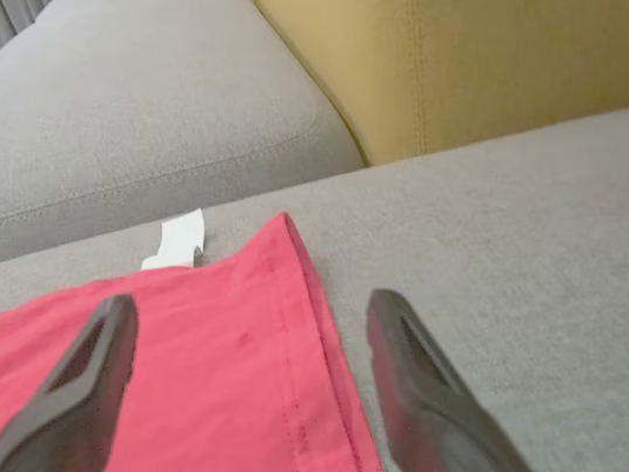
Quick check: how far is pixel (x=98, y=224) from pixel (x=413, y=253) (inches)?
Somewhere around 13.3 inches.
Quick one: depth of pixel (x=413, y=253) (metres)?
0.261 metres or so.
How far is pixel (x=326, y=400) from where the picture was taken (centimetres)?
18.0 centimetres or so.
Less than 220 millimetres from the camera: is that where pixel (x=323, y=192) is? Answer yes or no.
no
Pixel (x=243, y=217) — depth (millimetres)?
Somewhere near 325 millimetres.
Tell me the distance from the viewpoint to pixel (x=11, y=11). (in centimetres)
It's 331.2 centimetres away.
